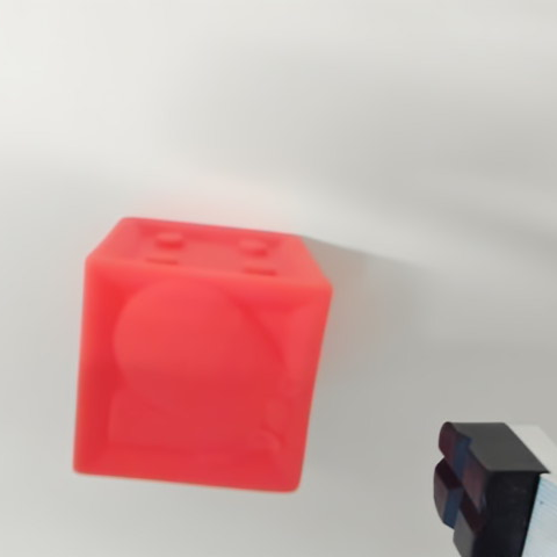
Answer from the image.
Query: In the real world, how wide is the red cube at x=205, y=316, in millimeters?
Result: 53
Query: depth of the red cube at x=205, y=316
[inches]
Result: 5.1
